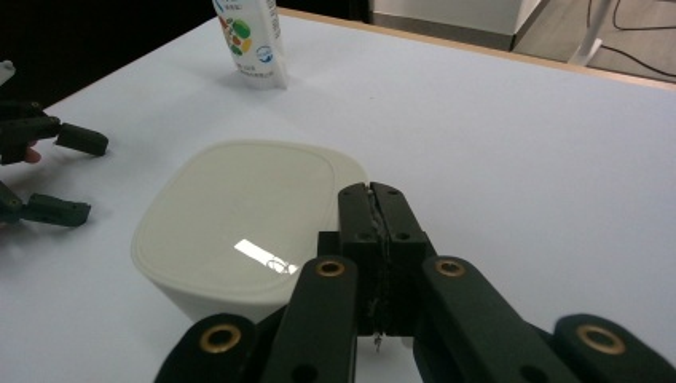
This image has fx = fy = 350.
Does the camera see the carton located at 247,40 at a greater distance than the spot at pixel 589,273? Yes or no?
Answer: yes
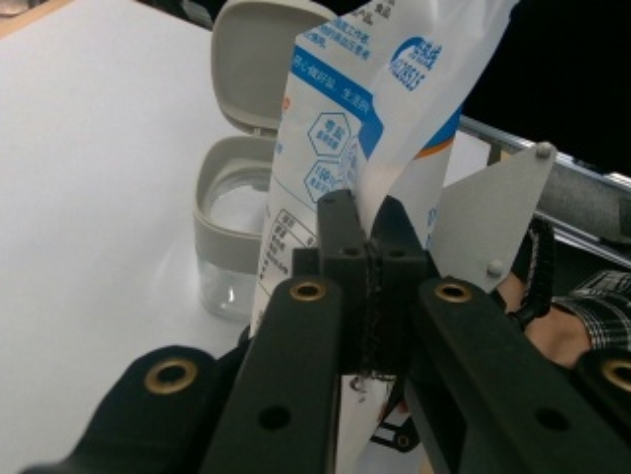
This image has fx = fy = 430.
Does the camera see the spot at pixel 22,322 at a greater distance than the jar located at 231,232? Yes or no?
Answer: yes
